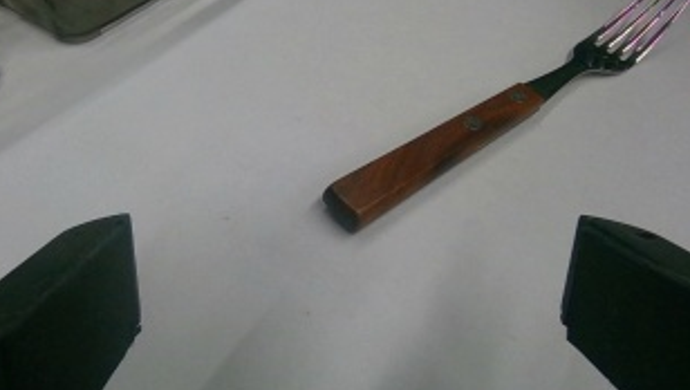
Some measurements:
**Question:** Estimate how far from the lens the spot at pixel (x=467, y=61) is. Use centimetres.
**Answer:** 21.9 centimetres

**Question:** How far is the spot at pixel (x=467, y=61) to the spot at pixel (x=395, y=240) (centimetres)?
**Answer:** 10.4 centimetres

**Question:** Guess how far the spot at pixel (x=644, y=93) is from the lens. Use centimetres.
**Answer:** 22.0 centimetres

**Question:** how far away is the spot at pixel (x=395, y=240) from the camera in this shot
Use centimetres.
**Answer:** 15.4 centimetres

